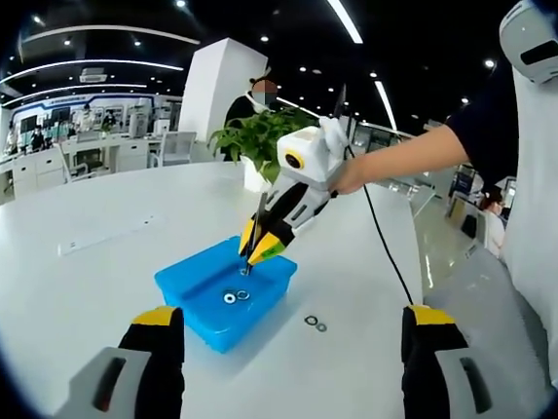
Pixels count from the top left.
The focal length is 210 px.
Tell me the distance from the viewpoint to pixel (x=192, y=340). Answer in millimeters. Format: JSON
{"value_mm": 188}
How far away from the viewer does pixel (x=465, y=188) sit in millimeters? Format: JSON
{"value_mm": 3952}
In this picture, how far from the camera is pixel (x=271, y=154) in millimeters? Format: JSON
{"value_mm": 664}
